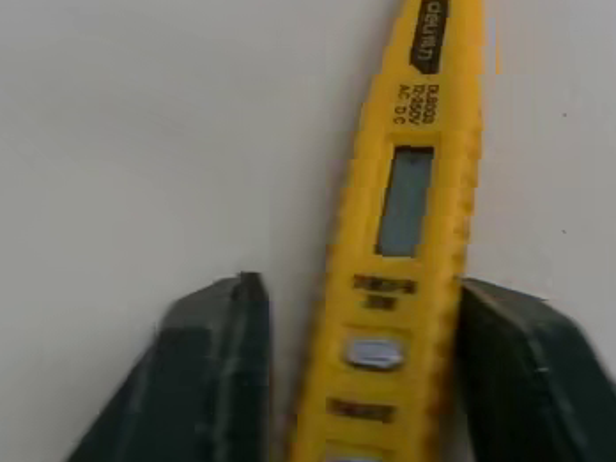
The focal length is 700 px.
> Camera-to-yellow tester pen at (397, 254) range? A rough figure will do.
4 inches
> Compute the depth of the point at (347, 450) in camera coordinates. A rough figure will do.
3 inches
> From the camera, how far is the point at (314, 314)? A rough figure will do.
4 inches
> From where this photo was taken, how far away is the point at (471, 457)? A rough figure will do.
3 inches
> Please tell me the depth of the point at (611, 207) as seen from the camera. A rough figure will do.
4 inches
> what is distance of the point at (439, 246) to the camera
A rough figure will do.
4 inches
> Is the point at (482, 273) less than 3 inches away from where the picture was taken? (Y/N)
N
